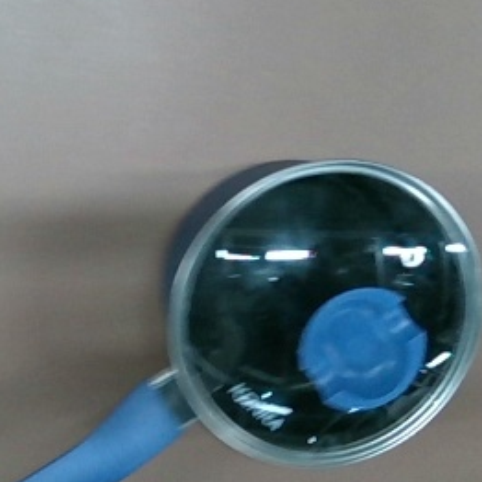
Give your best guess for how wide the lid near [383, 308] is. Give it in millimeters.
170 millimeters
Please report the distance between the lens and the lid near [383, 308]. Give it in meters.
0.331 meters
